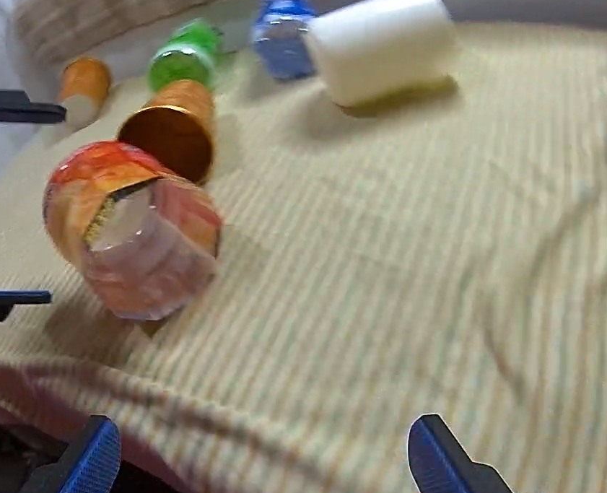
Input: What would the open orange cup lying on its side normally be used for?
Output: Holding drinks
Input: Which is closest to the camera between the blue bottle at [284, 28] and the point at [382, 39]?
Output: The point at [382, 39].
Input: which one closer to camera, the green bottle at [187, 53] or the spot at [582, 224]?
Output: The spot at [582, 224].
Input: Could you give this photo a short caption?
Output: A robot gripper's view of colourful containers and a white roll lying on a striped cloth.
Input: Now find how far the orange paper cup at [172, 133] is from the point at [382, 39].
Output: About 16.9 centimeters.
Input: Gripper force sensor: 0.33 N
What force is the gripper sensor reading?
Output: 0.33 N
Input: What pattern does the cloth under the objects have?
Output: The cloth has a pattern of narrow stripes.
